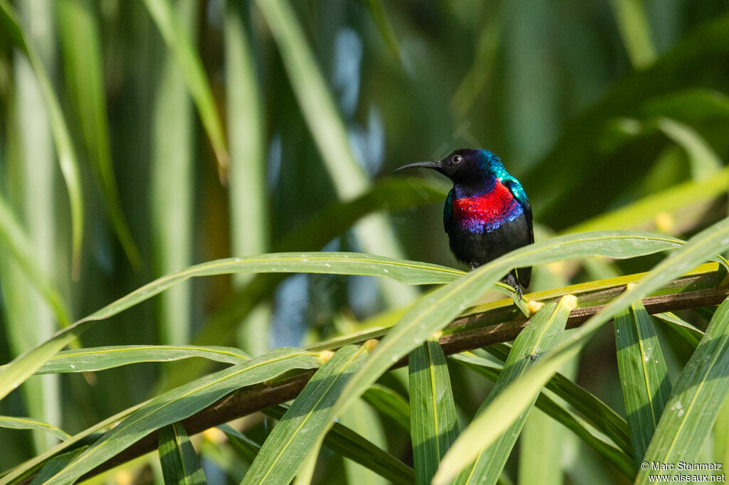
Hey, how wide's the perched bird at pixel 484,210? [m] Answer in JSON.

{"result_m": 0.036}

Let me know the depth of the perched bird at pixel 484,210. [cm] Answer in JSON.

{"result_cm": 44.9}

